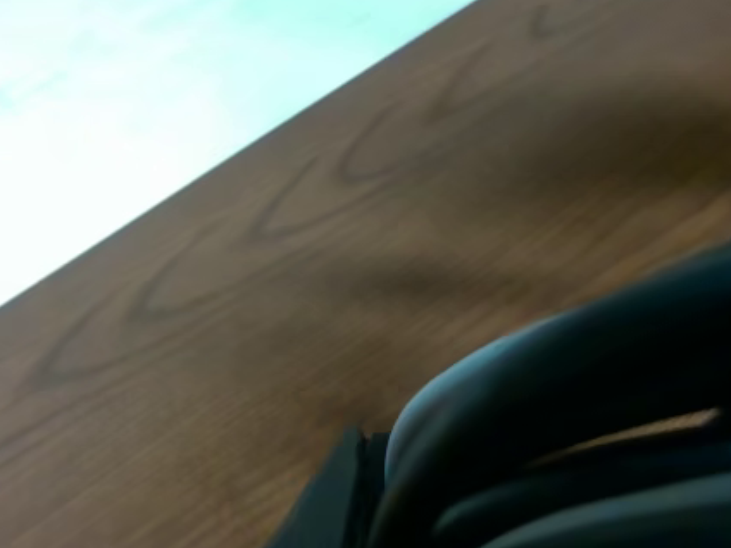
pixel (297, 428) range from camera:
37.6 cm.
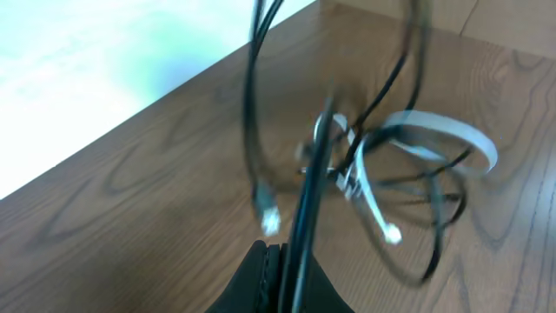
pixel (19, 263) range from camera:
32.1 cm.
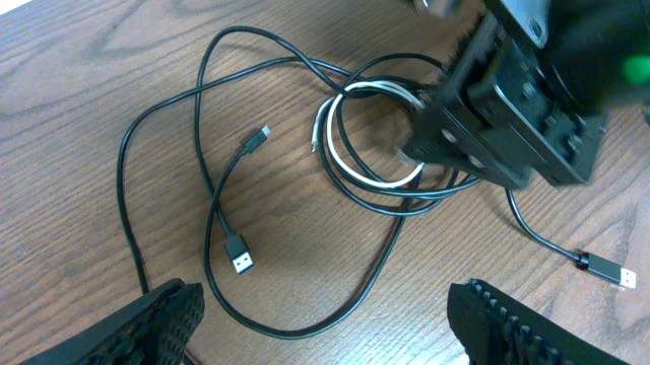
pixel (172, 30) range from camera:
32.7 cm.
